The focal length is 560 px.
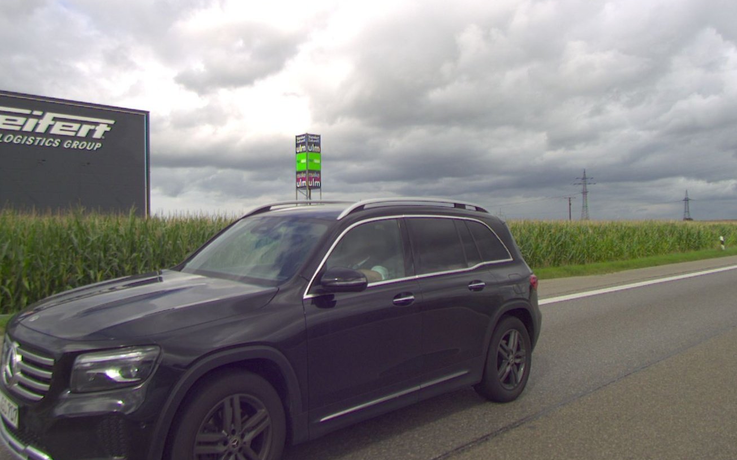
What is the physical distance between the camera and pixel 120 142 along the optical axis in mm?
56861

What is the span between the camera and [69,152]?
2085 inches

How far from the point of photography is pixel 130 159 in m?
57.6

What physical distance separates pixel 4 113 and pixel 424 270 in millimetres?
56849

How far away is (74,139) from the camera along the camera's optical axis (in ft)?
175

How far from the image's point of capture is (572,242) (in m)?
28.1

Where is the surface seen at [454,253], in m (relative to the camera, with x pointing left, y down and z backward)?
(-0.66, 0.18, -4.56)

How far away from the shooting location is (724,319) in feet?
31.3

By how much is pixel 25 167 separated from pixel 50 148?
2.93 metres

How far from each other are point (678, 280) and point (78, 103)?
54.9 m

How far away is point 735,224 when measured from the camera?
51589mm

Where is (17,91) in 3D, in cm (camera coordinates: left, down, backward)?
(3310, -1261, -4921)

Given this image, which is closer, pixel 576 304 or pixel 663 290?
pixel 576 304

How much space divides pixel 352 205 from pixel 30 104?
56.1 metres

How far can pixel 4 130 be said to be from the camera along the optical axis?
48288 millimetres

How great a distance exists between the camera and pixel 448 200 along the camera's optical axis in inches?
196

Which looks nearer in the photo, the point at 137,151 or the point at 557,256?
the point at 557,256

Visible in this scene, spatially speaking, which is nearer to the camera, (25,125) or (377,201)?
(377,201)

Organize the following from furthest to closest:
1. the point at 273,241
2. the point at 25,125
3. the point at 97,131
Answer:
the point at 97,131
the point at 25,125
the point at 273,241

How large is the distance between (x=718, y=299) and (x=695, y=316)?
2.62 m

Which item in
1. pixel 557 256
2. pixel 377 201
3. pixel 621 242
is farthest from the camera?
pixel 621 242

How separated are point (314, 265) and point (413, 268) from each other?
5.62 ft

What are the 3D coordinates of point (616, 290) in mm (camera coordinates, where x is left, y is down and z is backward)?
(-5388, 1283, -13153)
